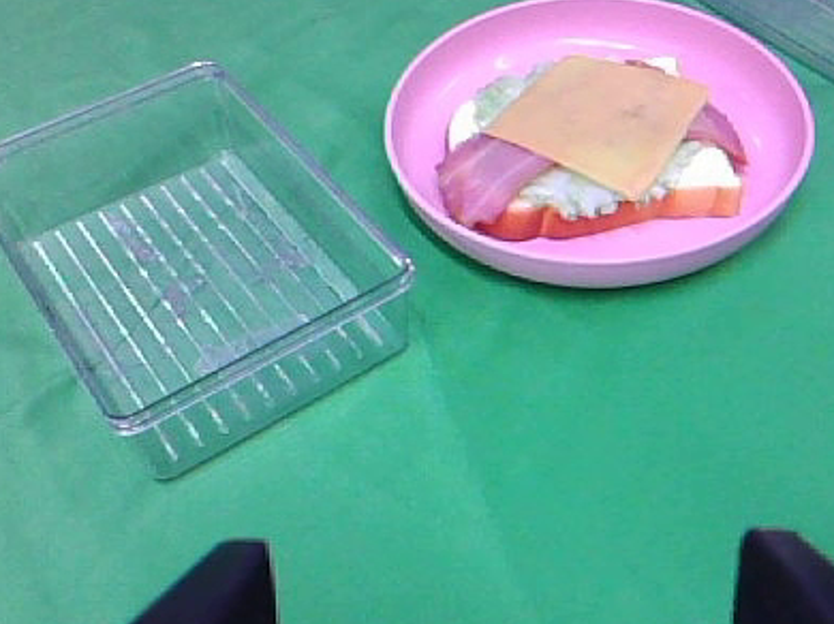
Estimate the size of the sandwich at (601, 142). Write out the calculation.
True size ≈ 14.6 cm
Edge pixels: (438, 164), (731, 125)
Size in pixels = √((731 − 438)² + (164 − 125)²) = 296 px
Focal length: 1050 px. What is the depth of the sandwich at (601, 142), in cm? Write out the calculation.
Distance = focal length × true size ÷ size in pixels = 1050 × 14.6 ÷ 296 = 51.8 cm
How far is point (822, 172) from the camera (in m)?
0.540
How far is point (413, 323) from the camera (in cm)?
48.1
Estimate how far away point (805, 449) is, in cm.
43.1
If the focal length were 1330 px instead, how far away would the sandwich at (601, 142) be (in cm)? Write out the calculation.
Distance = focal length × true size ÷ size in pixels = 1330 × 14.6 ÷ 296 = 65.6 cm
